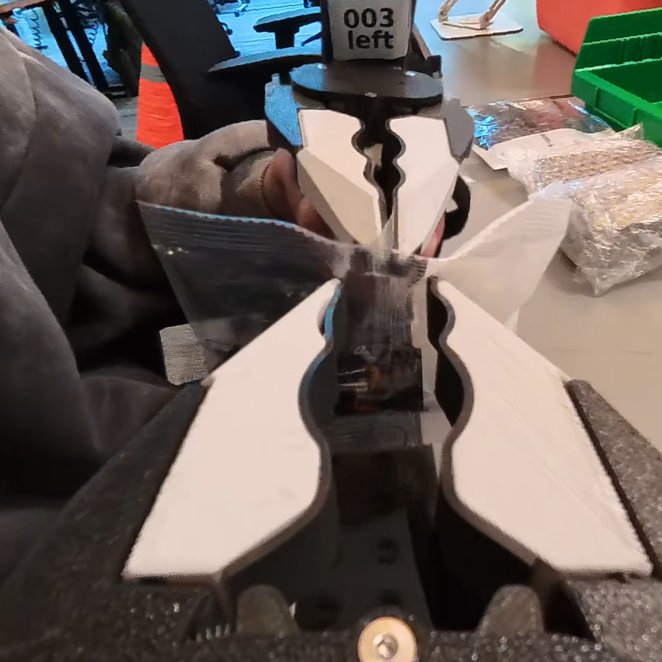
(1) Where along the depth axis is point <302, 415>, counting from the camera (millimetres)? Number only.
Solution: 88
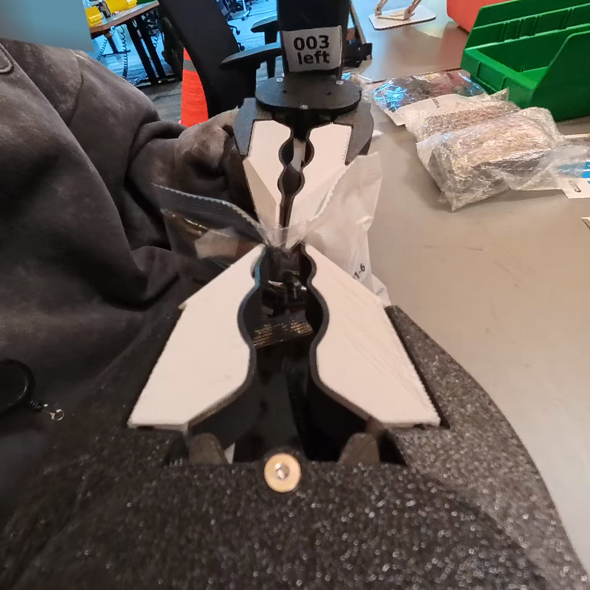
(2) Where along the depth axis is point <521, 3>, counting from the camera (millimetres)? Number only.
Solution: 444
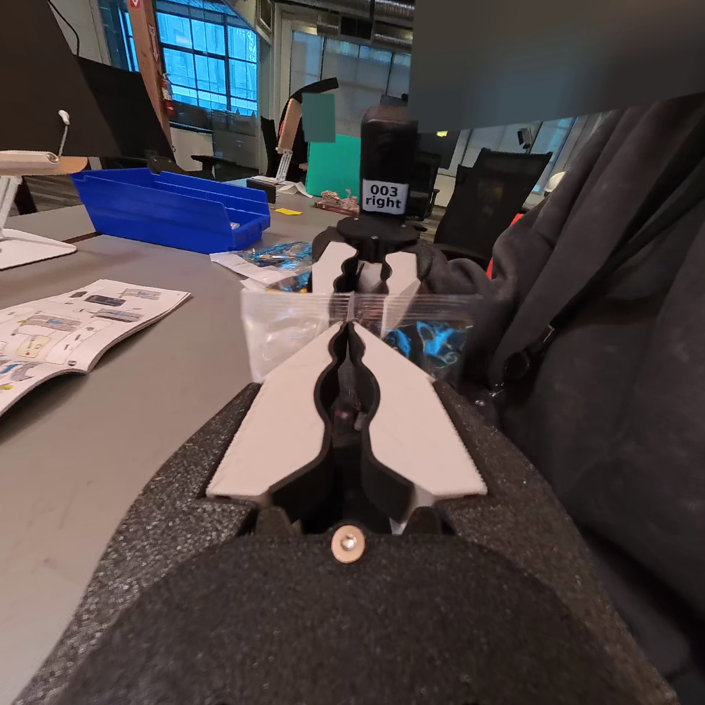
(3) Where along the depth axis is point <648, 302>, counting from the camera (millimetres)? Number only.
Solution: 209
